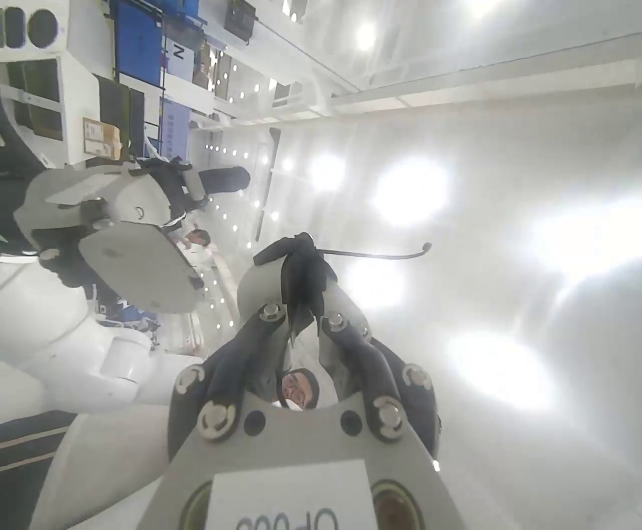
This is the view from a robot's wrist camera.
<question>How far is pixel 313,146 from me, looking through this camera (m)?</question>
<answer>6.00</answer>
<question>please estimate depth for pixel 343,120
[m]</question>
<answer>5.65</answer>
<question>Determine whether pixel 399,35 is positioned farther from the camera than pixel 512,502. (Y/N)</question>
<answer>Y</answer>
